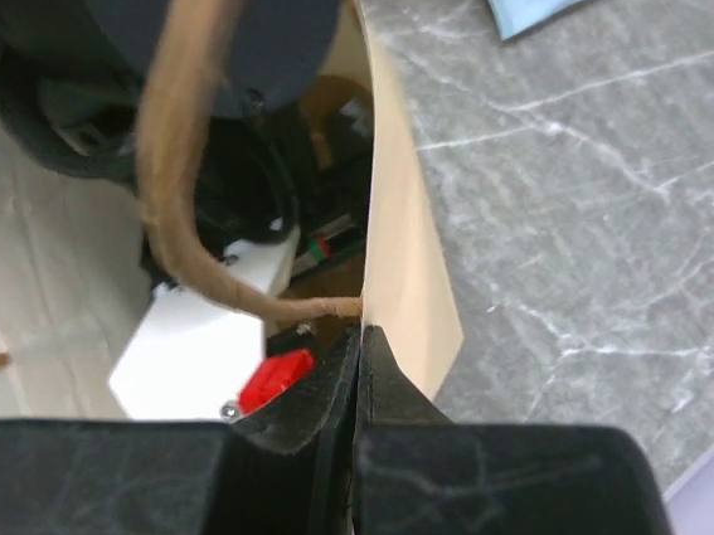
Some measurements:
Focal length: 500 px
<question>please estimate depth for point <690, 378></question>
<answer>Its depth is about 490 millimeters.</answer>
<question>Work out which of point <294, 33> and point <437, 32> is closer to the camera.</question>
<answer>Point <294, 33>, I think.</answer>
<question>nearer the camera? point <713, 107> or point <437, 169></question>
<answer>That would be point <437, 169>.</answer>
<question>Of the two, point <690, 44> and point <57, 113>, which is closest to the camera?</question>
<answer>That's point <57, 113>.</answer>
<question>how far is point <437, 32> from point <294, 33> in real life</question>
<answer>roughly 391 millimeters</answer>
